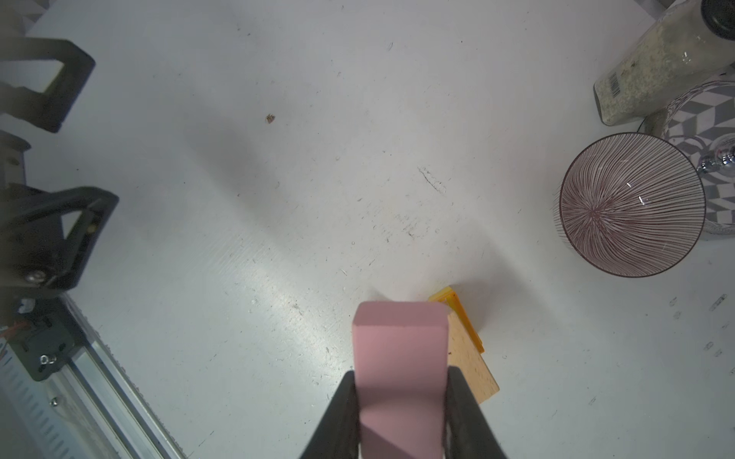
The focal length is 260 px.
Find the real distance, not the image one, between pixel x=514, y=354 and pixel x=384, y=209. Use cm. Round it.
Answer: 20 cm
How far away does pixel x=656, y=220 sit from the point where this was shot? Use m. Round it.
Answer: 0.23 m
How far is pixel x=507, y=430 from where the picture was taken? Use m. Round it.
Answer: 0.26 m
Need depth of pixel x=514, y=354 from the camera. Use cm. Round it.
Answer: 27 cm
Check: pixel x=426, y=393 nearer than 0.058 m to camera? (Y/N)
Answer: N
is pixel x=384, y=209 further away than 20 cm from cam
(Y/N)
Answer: Y
